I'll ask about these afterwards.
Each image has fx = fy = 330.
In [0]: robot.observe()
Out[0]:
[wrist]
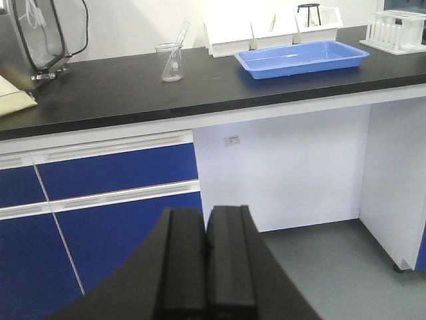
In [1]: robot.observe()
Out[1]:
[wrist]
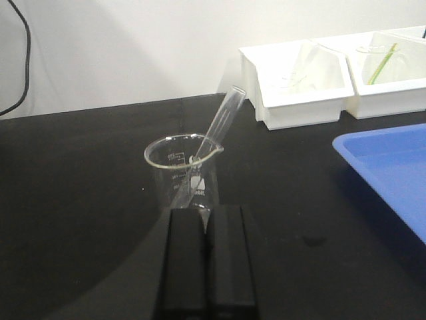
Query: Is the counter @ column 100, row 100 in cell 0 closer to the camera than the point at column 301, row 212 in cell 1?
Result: no
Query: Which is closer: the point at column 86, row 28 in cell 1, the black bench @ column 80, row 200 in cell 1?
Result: the black bench @ column 80, row 200 in cell 1
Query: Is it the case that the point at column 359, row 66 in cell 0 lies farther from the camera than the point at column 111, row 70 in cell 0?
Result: no
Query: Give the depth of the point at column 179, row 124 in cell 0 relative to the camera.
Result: ~0.774m
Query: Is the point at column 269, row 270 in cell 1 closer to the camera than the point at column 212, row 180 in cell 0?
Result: yes
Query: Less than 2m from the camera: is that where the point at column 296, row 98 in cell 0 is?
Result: yes
